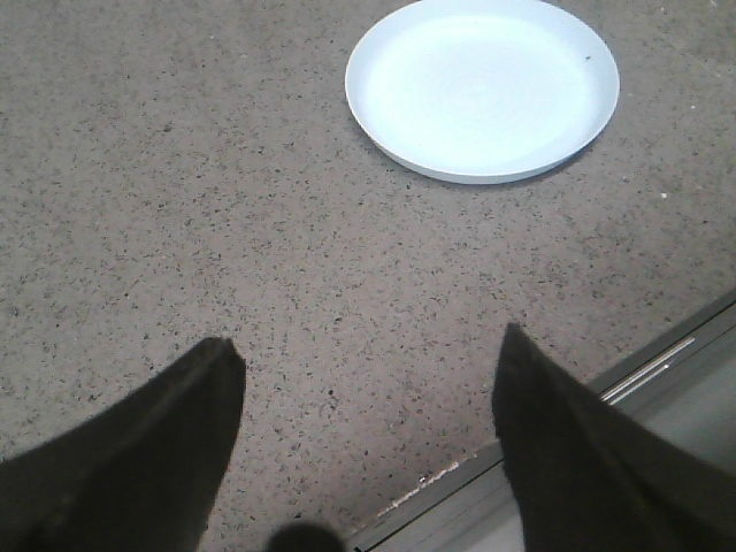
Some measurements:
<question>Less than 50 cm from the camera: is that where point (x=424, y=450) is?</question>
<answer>yes</answer>
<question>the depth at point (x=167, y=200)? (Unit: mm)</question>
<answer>373 mm</answer>
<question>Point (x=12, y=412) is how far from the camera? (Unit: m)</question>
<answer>0.302 m</answer>
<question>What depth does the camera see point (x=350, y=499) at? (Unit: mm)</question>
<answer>266 mm</answer>
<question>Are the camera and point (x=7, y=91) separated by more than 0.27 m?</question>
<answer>yes</answer>
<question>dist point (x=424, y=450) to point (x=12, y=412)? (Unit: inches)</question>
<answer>8.6 in</answer>
